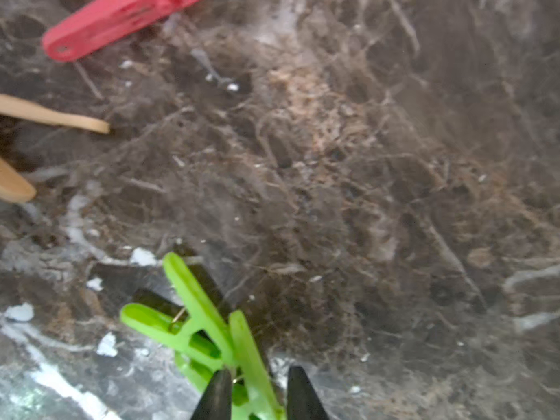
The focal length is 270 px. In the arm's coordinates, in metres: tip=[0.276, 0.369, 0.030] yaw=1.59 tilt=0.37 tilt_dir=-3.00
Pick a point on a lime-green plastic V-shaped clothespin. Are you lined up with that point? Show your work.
Lime-green plastic V-shaped clothespin: pixel (230, 350)
Going straight down, the gripper lands at: (259, 374)
Error right in the picture ≈ -0.011 m
Error up in the picture ≈ 0.007 m
Picture right, in the arm's axes = (cos(yaw), sin(yaw)) = (cos(1.59), sin(1.59)) = (-0.019, 1.000)
Picture up, in the arm's axes = (-sin(yaw), cos(yaw)) = (-1.000, -0.019)
Move = error right · picture right + error up · picture up = -0.011 · (-0.019, 1.000) + 0.007 · (-1.000, -0.019) = (-0.007, -0.011) m
New position = tip + move = (0.276, 0.369) + (-0.007, -0.011) = (0.269, 0.358) m
Distance to move = √((-0.007)² + (-0.011)²) = 0.013 m
Lined up (within 0.02 m)? 0.013 < 0.02, so yes
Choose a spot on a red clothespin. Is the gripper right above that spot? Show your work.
Red clothespin: pixel (130, 6)
Going straight down, the gripper lands at: (259, 374)
Error right in the picture ≈ -0.043 m
Error up in the picture ≈ 0.118 m
Picture right, in the arm's axes = (cos(yaw), sin(yaw)) = (cos(1.59), sin(1.59)) = (-0.019, 1.000)
Picture up, in the arm's axes = (-sin(yaw), cos(yaw)) = (-1.000, -0.019)
Move = error right · picture right + error up · picture up = -0.043 · (-0.019, 1.000) + 0.118 · (-1.000, -0.019) = (-0.117, -0.045) m
New position = tip + move = (0.276, 0.369) + (-0.117, -0.045) = (0.159, 0.324) m
Distance to move = √((-0.117)² + (-0.045)²) = 0.125 m
Lined up (within 0.02 m)? 0.125 ≥ 0.02, so no
